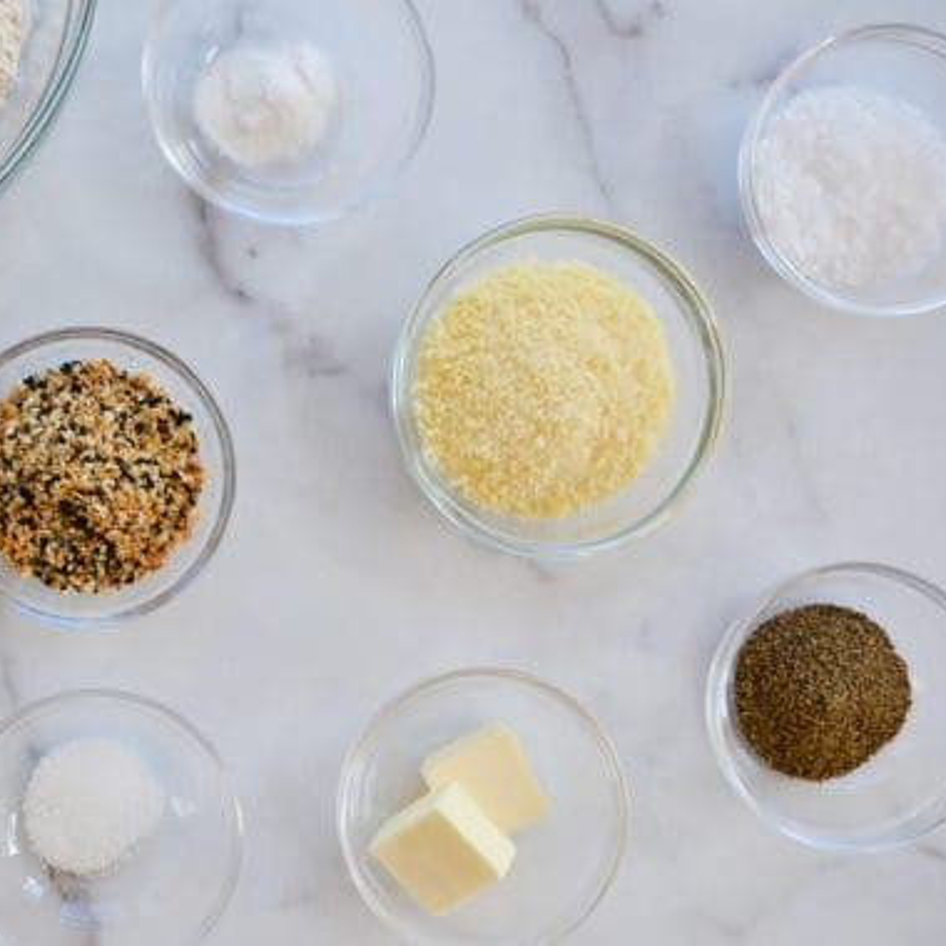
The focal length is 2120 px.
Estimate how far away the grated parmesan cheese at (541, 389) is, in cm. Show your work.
Edges: (409, 389), (674, 389)
Actual span ≈ 7.9 cm
Span in the image = 674 - 409 = 265 px
Distance from the camera = focal length * actual span / span in the image = 2120 * 7.9 / 265 = 63.2 cm
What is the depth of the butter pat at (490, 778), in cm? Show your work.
Edges: (458, 737), (512, 833)
Actual span ≈ 3.4 cm
Span in the image = sqrt((512 - 458)^2 + (833 - 737)^2) = 110 px
Distance from the camera = focal length * actual span / span in the image = 2120 * 3.4 / 110 = 65.5 cm
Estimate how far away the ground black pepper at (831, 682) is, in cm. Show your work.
Edges: (729, 692), (913, 692)
Actual span ≈ 5.7 cm
Span in the image = 913 - 729 = 184 px
Distance from the camera = focal length * actual span / span in the image = 2120 * 5.7 / 184 = 65.7 cm
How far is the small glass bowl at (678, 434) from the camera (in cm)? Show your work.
Edges: (558, 214), (558, 561)
Actual span ≈ 10.7 cm
Span in the image = 561 - 214 = 347 px
Distance from the camera = focal length * actual span / span in the image = 2120 * 10.7 / 347 = 65.4 cm
